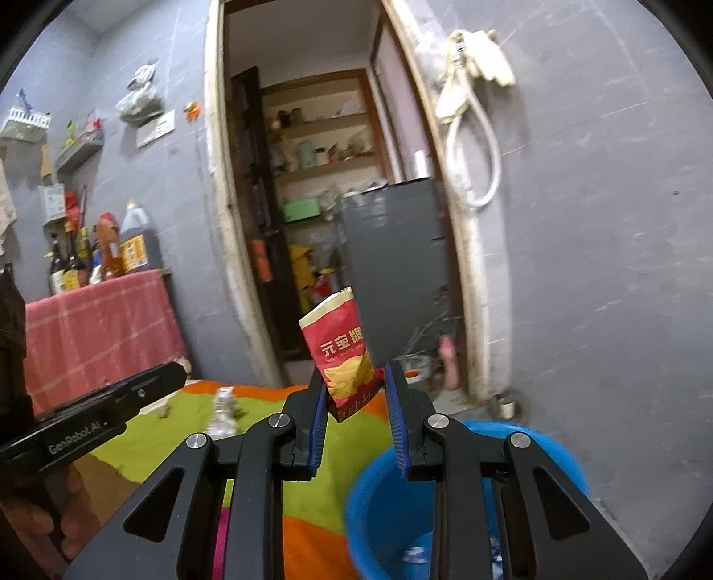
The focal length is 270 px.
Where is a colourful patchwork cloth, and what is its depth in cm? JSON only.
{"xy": [313, 508], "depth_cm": 19.3}
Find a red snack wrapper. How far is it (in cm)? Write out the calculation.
Pixel: (330, 329)
Endpoints: (321, 302), (363, 406)
Span in pixels = √((363 − 321)² + (406 − 302)²) = 112 px
Real span ≈ 4.5 cm
Depth = focal length × real span / span in pixels = 270 × 4.5 / 112 = 10.8 cm
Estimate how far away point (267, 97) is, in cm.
168.9
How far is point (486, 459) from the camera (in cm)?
6.3
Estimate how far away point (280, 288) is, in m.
1.565
